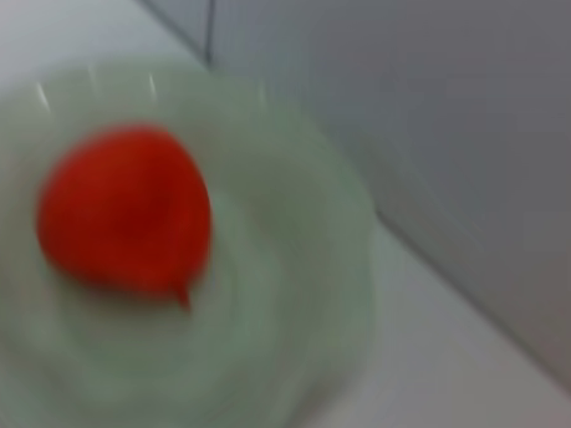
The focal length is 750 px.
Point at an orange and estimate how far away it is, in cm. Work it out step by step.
Position in the image: (126, 210)
Endpoints: (41, 193), (212, 226)
Span in the image = √((212 - 41)² + (226 - 193)²) = 174 px
Actual span ≈ 8.4 cm
Depth = focal length × actual span / span in the image = 750 × 8.4 / 174 = 36.2 cm
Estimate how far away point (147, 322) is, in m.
0.378
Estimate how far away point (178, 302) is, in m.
0.386
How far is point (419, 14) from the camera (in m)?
0.350
